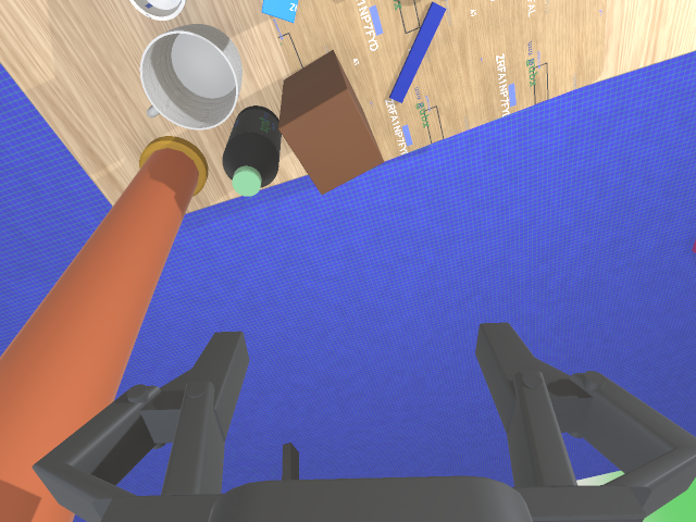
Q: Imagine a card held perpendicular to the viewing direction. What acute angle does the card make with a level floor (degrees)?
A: Around 38 deg.
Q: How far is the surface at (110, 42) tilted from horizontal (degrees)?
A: Around 0 deg.
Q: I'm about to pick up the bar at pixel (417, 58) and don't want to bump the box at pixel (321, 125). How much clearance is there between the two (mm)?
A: Around 40 millimeters.
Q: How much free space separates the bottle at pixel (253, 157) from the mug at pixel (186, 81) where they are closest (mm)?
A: Around 19 millimeters.
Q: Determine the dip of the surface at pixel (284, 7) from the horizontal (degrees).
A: Around 0 deg.
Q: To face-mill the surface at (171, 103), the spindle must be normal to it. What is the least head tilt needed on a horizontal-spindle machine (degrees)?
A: Around 2 deg.
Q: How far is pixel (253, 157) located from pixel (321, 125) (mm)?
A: Around 100 millimeters.
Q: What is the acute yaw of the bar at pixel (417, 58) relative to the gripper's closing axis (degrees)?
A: Around 65 deg.
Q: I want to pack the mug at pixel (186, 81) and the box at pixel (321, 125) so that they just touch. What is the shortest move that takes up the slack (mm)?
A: Around 47 millimeters.
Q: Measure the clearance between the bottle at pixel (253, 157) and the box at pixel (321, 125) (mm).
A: Around 34 millimeters.
